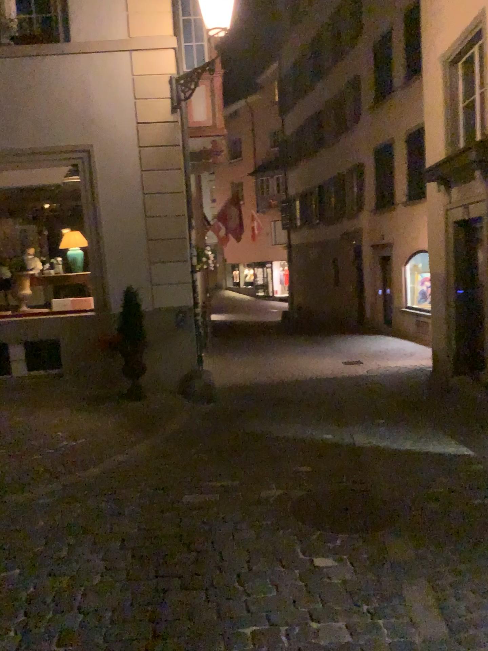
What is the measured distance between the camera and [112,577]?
284 centimetres

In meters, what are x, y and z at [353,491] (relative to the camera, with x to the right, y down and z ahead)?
(0.81, 1.27, 3.99)

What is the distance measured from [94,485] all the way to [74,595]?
1.60m

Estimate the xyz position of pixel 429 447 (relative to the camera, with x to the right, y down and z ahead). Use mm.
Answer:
(1605, 1110, 4652)

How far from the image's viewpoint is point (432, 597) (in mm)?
2586

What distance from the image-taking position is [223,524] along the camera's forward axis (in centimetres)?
348

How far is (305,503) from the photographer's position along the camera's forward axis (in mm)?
3783

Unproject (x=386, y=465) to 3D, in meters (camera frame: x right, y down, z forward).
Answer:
(1.18, 1.21, 4.45)

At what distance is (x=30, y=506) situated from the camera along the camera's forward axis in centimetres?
383

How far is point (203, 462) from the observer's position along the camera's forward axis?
4.71m

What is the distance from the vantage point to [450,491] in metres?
3.86

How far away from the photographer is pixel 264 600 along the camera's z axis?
8.48 ft

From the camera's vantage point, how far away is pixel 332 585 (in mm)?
2723

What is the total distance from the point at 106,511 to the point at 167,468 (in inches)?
38.3
